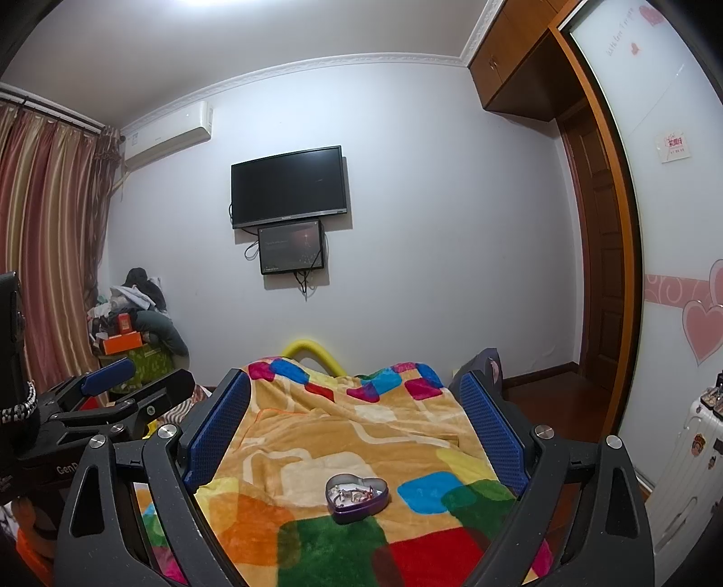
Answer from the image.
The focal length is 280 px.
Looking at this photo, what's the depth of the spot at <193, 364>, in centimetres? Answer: Maybe 178.0 centimetres.
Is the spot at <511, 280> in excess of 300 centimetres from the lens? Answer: No
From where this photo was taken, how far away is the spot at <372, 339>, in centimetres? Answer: 172.7 centimetres or so.
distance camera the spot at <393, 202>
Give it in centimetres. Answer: The spot at <393, 202> sits about 163.2 centimetres away.
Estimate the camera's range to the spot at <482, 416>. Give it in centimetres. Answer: Somewhere near 10.9 centimetres.
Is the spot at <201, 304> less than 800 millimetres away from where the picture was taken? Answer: No
